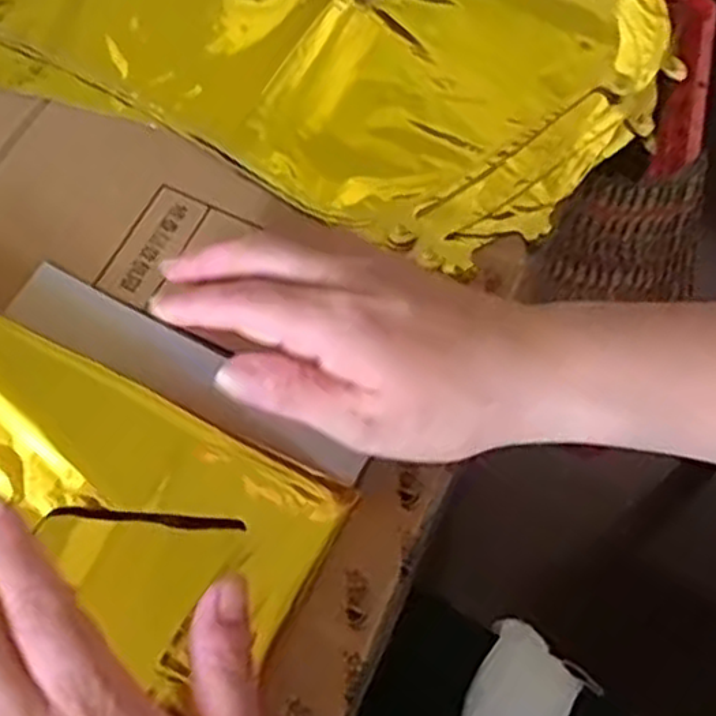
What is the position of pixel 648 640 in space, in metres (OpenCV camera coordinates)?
(0.215, 0.209, 0.717)

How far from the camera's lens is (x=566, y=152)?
0.468 m

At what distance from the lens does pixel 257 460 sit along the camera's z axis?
0.359 meters

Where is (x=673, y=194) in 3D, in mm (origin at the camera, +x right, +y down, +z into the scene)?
(265, -139, 792)

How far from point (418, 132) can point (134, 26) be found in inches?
6.27

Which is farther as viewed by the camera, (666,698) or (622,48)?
(666,698)

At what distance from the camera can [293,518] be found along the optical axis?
35.5 cm

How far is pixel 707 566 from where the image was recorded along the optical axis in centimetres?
72.5

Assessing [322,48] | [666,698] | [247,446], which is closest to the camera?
[247,446]

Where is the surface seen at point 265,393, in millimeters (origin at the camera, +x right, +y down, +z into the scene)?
(-34, 13, 331)

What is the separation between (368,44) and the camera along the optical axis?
0.481 m

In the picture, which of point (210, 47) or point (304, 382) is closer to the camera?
point (304, 382)

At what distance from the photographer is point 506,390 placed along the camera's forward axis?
1.051ft

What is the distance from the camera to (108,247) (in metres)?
0.403

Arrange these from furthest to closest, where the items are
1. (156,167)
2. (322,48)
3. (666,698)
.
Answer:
(666,698), (322,48), (156,167)

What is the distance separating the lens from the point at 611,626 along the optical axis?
0.718m

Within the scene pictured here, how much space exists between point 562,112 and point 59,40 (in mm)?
263

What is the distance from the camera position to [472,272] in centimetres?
42.4

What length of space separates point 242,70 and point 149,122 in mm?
58

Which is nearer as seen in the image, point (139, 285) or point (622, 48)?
point (139, 285)

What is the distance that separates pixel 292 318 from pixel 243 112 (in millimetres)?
170

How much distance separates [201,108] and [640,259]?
43.6 cm

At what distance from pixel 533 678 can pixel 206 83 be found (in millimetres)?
386
